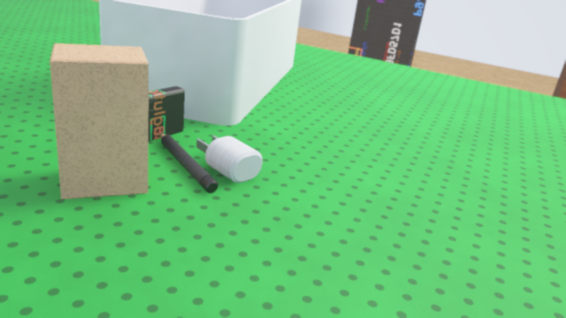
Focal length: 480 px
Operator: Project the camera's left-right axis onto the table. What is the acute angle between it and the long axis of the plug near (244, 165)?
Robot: 47°
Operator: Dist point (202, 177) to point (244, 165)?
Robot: 2.7 cm
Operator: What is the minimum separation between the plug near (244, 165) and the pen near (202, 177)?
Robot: 0.6 cm
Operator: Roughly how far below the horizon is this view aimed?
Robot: 24°
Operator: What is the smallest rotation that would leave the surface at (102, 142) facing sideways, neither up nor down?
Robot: 0°
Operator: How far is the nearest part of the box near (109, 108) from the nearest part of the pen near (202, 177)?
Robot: 2.3 cm
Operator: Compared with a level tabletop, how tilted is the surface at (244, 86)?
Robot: 90°
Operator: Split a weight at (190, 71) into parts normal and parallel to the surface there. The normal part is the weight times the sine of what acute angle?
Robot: 0°
